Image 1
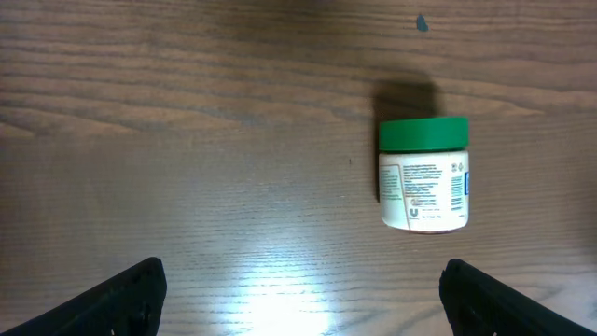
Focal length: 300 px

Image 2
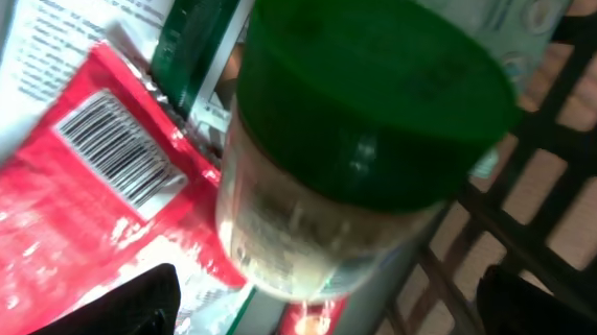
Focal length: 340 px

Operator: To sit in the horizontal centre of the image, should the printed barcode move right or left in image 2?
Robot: right
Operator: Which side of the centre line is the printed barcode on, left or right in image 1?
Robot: right
